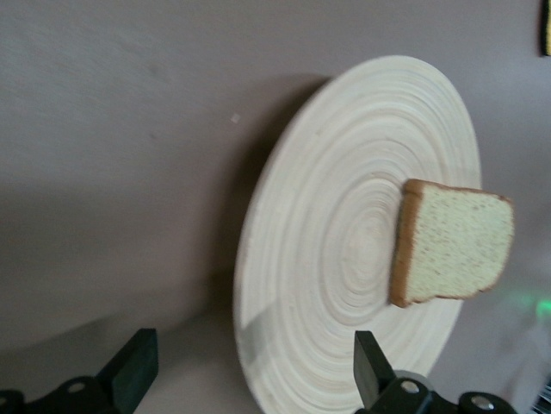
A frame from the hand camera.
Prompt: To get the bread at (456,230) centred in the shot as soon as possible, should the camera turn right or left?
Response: right

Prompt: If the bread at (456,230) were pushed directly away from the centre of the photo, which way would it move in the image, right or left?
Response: right

